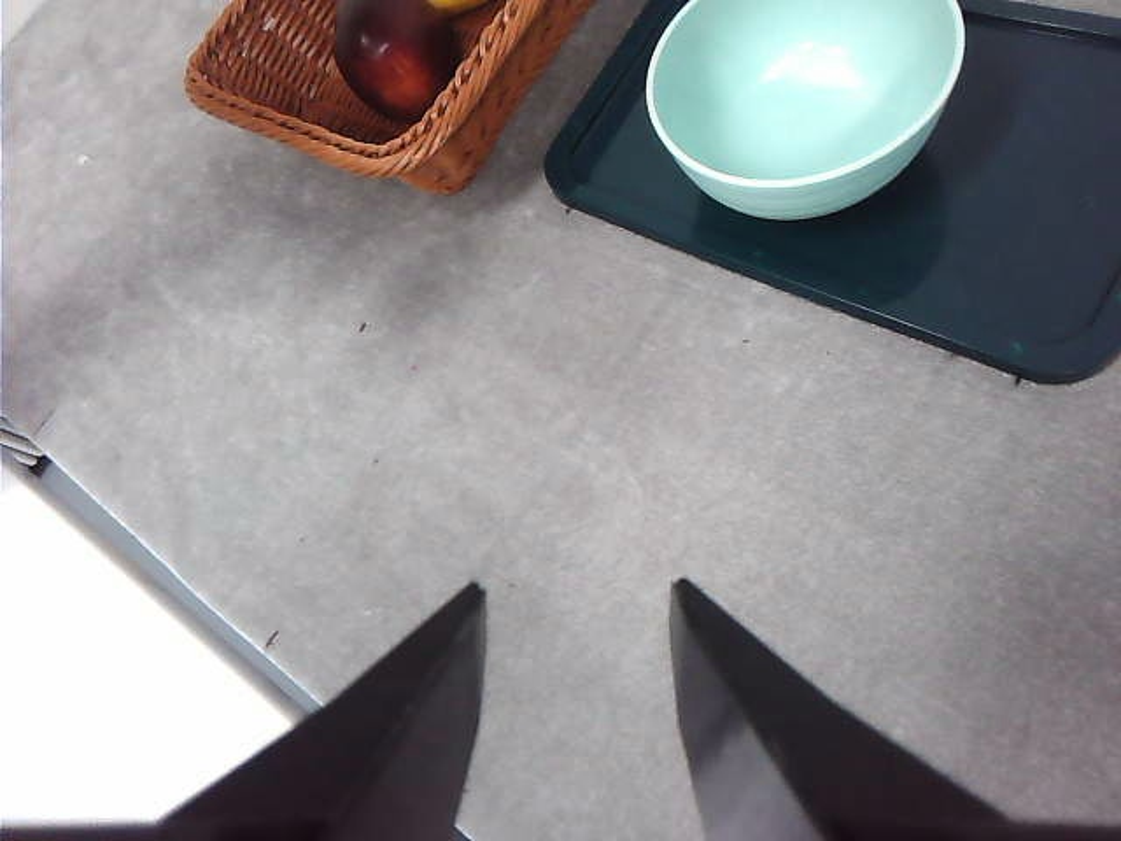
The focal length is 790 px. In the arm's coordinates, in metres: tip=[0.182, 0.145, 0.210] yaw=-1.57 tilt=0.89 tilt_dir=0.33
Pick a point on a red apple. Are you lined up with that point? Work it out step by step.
Red apple: pixel (394, 44)
Spot straight below the gripper: (767, 724)
Error right in the picture ≈ -0.144 m
Error up in the picture ≈ 0.318 m
Picture right, in the arm's axes = (cos(yaw), sin(yaw)) = (cos(-1.57), sin(-1.57)) = (0.001, -1.000)
Picture up, in the arm's axes = (-sin(yaw), cos(yaw)) = (1.000, 0.001)
Move = error right · picture right + error up · picture up = -0.144 · (0.001, -1.000) + 0.318 · (1.000, 0.001) = (0.318, 0.144) m
New position = tip + move = (0.182, 0.145) + (0.318, 0.144) = (0.500, 0.289) m
Distance to move = √(0.318² + 0.144²) = 0.349 m
Lined up (within 0.02 m)? 0.349 ≥ 0.02, so no
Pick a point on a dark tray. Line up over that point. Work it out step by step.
Dark tray: pixel (987, 254)
Spot straight below the gripper: (767, 724)
Error right in the picture ≈ 0.104 m
Error up in the picture ≈ 0.173 m
Picture right, in the arm's axes = (cos(yaw), sin(yaw)) = (cos(-1.57), sin(-1.57)) = (0.001, -1.000)
Picture up, in the arm's axes = (-sin(yaw), cos(yaw)) = (1.000, 0.001)
Move = error right · picture right + error up · picture up = 0.104 · (0.001, -1.000) + 0.173 · (1.000, 0.001) = (0.173, -0.104) m
New position = tip + move = (0.182, 0.145) + (0.173, -0.104) = (0.355, 0.041) m
Distance to move = √(0.173² + (-0.104)²) = 0.202 m
Already lined up (within 0.02 m)? 0.202 ≥ 0.02, so no
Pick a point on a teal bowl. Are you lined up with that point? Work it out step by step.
Teal bowl: pixel (792, 106)
Spot straight below the gripper: (767, 724)
Error right in the picture ≈ 0.040 m
Error up in the picture ≈ 0.267 m
Picture right, in the arm's axes = (cos(yaw), sin(yaw)) = (cos(-1.57), sin(-1.57)) = (0.001, -1.000)
Picture up, in the arm's axes = (-sin(yaw), cos(yaw)) = (1.000, 0.001)
Move = error right · picture right + error up · picture up = 0.040 · (0.001, -1.000) + 0.267 · (1.000, 0.001) = (0.267, -0.040) m
New position = tip + move = (0.182, 0.145) + (0.267, -0.040) = (0.449, 0.105) m
Distance to move = √(0.267² + (-0.040)²) = 0.270 m
Lined up (within 0.02 m)? 0.270 ≥ 0.02, so no
